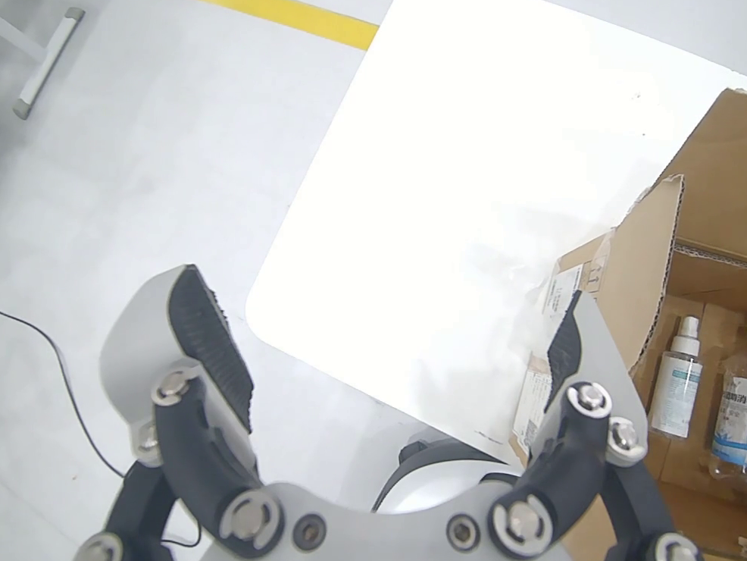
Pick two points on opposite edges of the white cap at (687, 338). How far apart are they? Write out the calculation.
True size ≈ 4.4 cm
Edge pixels: (684, 353), (693, 316)
Size in pixels = sqrt((693 - 684)^2 + (353 - 316)^2) = 38 px
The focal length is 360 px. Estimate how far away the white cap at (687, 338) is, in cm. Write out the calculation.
Distance from the camera = focal length * true size / size in pixels = 360 * 4.4 / 38 = 41.7 cm
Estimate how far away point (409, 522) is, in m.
0.06
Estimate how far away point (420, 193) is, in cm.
48.1
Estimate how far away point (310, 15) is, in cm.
119.9
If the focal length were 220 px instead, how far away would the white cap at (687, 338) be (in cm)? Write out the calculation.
Distance from the camera = focal length * true size / size in pixels = 220 * 4.4 / 38 = 25.5 cm
